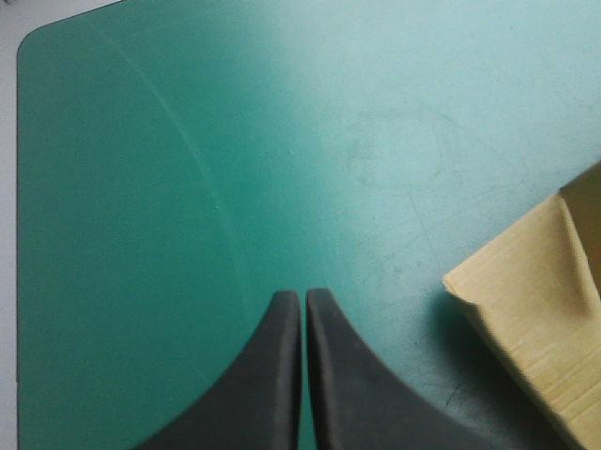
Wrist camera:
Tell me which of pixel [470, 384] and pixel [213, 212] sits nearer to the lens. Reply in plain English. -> Pixel [470, 384], by the look of it.
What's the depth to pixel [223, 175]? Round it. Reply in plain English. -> It's roughly 40 cm from the lens.
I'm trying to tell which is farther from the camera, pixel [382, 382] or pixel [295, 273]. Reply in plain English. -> I think pixel [295, 273].
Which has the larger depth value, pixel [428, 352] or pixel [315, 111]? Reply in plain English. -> Pixel [315, 111], it's more distant.
